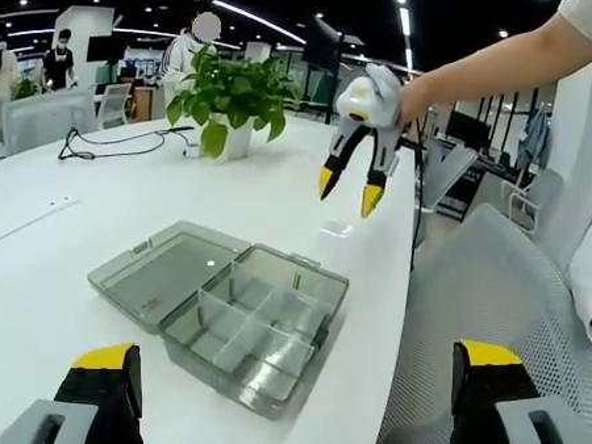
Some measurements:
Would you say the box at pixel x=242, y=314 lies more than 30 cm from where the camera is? nope
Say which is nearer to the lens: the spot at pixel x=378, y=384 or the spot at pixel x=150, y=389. spot at pixel x=150, y=389
